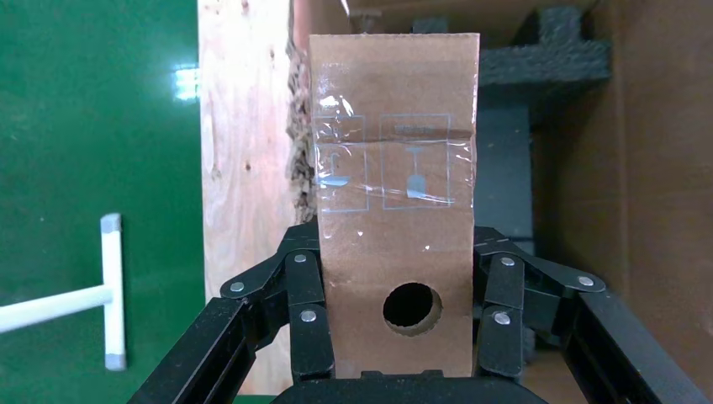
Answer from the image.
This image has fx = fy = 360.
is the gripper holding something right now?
Yes, a cardboard piece.

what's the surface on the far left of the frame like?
Shiny green floor or surface.

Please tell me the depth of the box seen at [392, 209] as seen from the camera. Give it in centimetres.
11.9

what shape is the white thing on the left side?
It's T-shaped, lying on its side.

